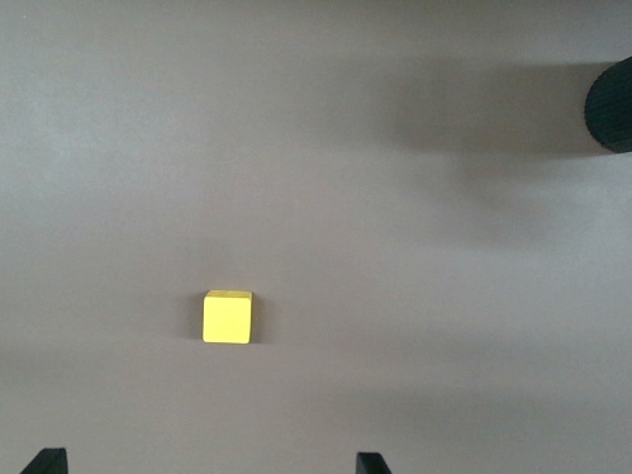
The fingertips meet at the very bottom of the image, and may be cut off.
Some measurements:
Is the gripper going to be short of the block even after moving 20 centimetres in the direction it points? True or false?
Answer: true
